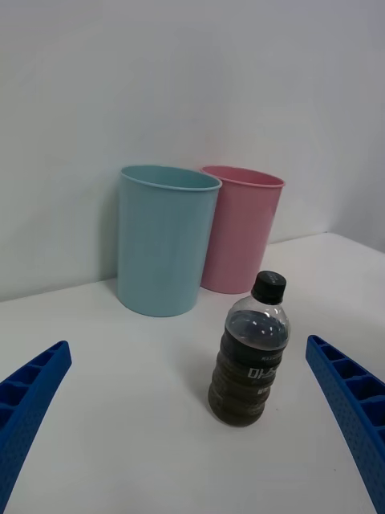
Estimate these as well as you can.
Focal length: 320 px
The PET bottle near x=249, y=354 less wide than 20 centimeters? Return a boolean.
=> True
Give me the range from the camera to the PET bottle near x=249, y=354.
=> I'd estimate 31.7 centimeters.
